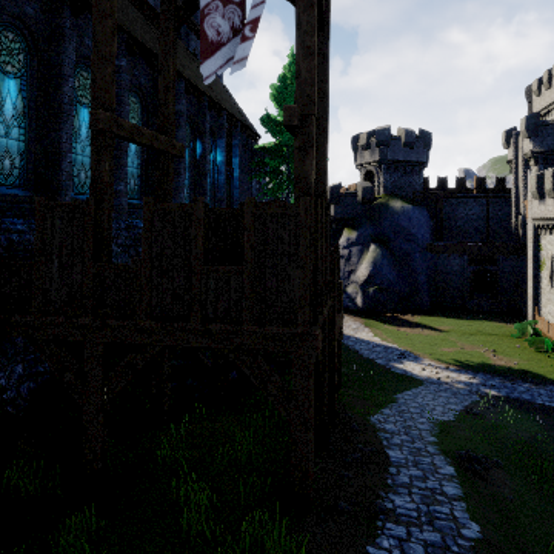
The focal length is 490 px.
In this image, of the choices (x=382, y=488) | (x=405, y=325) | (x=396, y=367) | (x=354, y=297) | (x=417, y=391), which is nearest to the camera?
(x=382, y=488)

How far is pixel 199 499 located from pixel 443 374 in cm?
2074

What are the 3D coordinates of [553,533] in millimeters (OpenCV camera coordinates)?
(5849, 5300, 11168)

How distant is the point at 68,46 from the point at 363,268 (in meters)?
36.3

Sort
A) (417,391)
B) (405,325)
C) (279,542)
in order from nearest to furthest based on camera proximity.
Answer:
(279,542) → (417,391) → (405,325)

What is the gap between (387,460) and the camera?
39.9ft

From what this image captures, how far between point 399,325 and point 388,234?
36.2 ft

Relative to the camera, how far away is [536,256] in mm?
37040

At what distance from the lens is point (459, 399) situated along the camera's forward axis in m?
22.4

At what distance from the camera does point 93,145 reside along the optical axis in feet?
29.4

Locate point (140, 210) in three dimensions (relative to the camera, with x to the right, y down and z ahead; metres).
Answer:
(-4.84, -2.46, 17.52)

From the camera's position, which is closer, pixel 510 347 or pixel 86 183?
pixel 86 183

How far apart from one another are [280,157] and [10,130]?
2074 cm

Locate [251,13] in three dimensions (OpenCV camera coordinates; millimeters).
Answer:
(-574, -5981, 10409)

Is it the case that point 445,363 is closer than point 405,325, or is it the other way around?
point 445,363

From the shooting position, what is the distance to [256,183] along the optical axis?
6286 centimetres

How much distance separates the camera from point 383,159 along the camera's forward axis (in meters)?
48.5

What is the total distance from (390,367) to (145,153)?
18.0 m

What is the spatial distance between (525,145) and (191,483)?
4552 cm

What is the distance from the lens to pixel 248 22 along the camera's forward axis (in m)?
10.5

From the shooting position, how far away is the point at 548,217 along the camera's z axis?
33.2m

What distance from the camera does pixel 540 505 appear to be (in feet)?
40.4

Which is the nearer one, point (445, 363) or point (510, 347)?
point (445, 363)
